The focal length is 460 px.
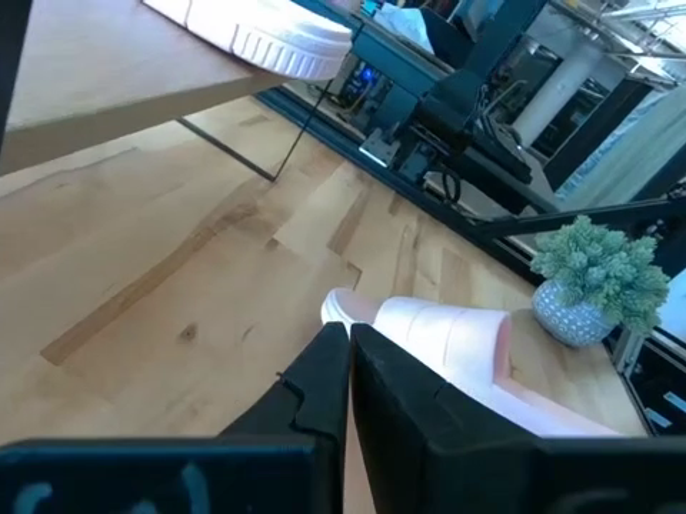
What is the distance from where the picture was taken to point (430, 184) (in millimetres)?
690

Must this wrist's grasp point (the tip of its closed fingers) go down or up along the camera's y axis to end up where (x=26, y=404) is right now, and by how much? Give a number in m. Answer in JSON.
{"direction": "down", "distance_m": 0.038}

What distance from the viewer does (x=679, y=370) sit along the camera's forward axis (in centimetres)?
73.0

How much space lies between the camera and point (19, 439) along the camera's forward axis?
162 millimetres

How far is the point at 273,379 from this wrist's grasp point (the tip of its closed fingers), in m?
0.159

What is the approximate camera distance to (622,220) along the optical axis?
2.222 ft

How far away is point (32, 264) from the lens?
221 millimetres

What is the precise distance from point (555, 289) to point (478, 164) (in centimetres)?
37.9

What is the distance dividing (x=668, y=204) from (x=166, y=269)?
67.3 centimetres

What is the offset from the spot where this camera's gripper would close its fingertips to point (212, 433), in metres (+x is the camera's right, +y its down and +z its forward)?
(-0.063, 0.062, 0.100)

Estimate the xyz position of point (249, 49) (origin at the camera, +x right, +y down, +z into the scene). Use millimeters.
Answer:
(-38, -84, 186)

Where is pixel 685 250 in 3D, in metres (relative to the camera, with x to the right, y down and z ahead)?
(0.464, -0.009, 0.663)

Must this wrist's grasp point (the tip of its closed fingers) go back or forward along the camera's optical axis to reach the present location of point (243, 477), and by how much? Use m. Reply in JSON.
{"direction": "back", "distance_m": 0.076}

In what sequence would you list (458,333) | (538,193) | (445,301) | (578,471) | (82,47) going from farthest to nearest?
(538,193) → (445,301) → (458,333) → (82,47) → (578,471)

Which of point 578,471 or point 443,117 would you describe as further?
point 443,117

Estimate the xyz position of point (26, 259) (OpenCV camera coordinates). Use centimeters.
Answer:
(-16.0, 0.1, 22.1)

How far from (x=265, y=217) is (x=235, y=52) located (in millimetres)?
202

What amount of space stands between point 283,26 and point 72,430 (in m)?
0.184

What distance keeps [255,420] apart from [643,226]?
0.754 metres

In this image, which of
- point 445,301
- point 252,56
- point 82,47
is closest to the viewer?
point 82,47

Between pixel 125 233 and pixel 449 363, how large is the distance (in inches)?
8.09

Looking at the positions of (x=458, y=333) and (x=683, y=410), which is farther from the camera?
(x=683, y=410)

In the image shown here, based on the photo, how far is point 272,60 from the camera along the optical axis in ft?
0.636

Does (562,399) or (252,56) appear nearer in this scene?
(252,56)

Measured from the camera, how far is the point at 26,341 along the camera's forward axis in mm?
191

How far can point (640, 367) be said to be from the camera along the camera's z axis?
738 millimetres

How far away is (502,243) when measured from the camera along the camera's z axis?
0.688m
